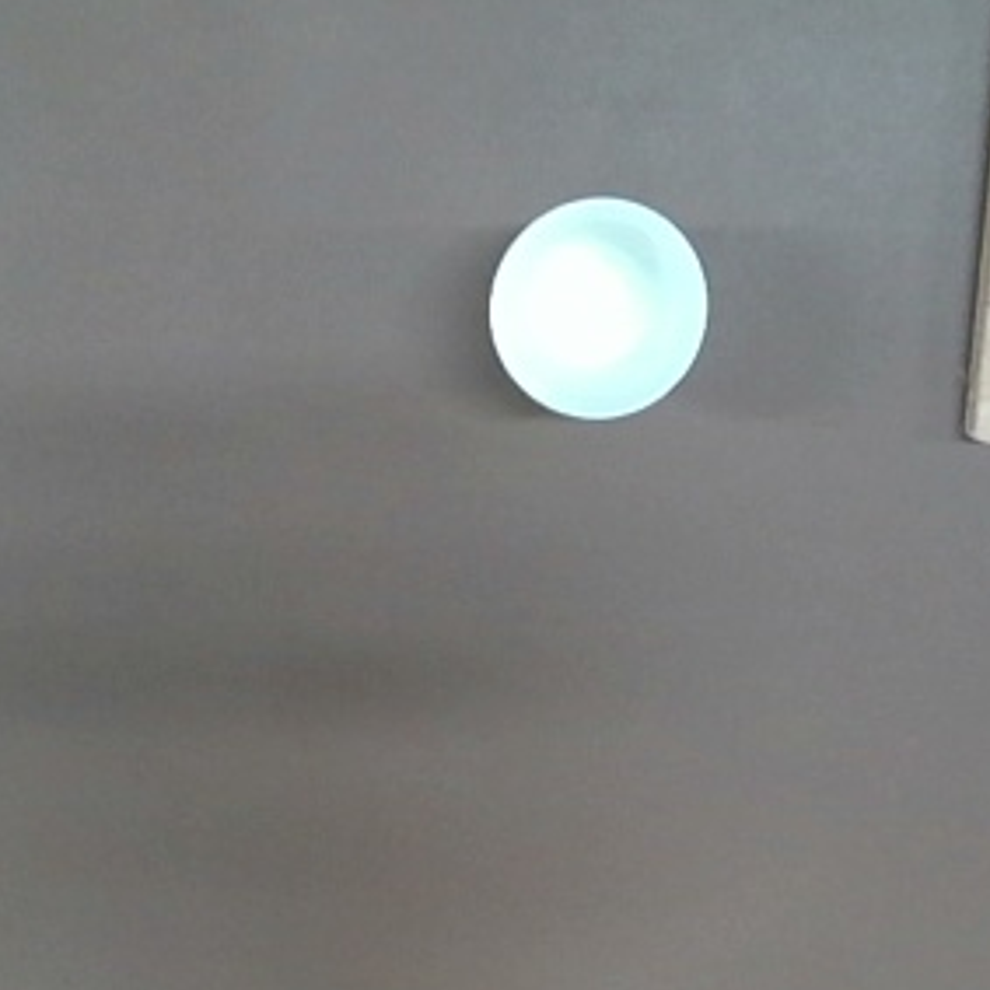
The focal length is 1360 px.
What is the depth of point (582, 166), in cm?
54.0
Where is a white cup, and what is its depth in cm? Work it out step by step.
Position in the image: (596, 288)
Endpoints: (598, 197), (598, 418)
Span in the image = 418 − 197 = 221 px
Actual span ≈ 7.7 cm
Depth = focal length × actual span ÷ span in the image = 1360 × 7.7 ÷ 221 = 47.4 cm
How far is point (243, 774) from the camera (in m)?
0.620
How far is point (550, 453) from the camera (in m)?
0.573
